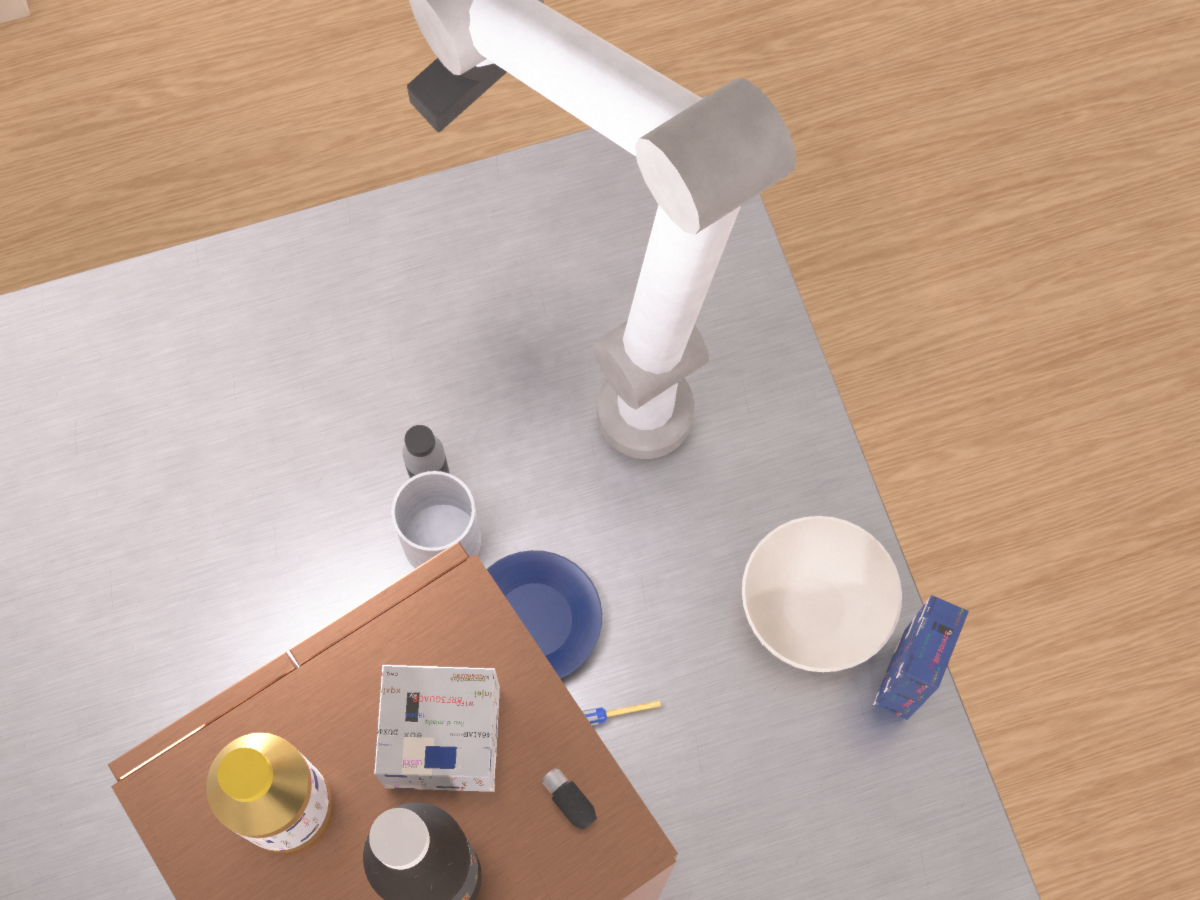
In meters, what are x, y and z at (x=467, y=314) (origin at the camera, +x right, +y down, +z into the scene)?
(-0.148, -0.152, 1.892)

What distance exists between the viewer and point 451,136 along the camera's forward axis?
118.06 inches

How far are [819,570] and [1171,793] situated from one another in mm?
1136

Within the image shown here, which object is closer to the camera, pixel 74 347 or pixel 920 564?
pixel 74 347

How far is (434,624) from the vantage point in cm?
115.7

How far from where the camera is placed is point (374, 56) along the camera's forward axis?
120.14 inches

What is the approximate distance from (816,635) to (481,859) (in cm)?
73.3

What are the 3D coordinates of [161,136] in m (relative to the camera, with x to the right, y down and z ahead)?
(-0.777, -0.556, 2.995)

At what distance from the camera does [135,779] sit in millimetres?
1121

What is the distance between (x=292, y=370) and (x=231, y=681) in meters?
0.350

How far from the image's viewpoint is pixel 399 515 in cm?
174.1

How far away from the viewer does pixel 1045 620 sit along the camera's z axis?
8.906 ft

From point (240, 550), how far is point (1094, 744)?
1479 millimetres

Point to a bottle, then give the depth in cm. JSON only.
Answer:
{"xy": [268, 793], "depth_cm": 99.7}

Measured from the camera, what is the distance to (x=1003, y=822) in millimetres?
1710

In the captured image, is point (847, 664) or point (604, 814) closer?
point (604, 814)

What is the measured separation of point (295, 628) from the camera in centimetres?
177.2
